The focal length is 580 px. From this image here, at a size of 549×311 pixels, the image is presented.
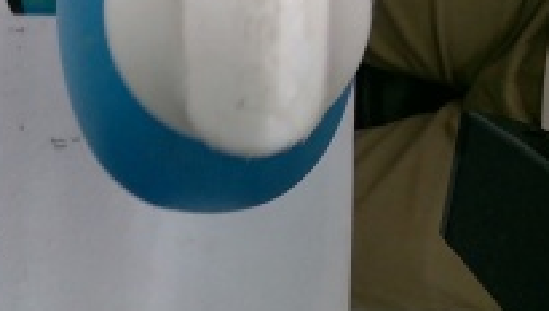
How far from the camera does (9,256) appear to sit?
11.64 inches

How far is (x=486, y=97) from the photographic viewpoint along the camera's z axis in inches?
19.39

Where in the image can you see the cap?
(239, 12)

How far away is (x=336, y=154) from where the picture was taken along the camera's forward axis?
329 millimetres

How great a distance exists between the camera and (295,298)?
0.331 meters

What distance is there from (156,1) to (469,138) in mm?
71

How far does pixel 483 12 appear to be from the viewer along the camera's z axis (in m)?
0.472

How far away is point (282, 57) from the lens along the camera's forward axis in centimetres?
5.0

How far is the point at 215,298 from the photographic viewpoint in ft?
1.054

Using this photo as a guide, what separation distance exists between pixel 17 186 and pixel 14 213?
0.015 metres

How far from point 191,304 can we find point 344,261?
0.087m

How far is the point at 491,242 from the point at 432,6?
0.403 m

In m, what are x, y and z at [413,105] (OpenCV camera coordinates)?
(0.126, -0.047, 0.570)

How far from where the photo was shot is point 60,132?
0.296 m

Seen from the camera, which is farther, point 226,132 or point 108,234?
point 108,234

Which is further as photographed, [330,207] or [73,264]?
[330,207]

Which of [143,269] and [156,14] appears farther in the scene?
[143,269]

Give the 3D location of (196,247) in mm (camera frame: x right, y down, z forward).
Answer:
(-43, 50, 317)
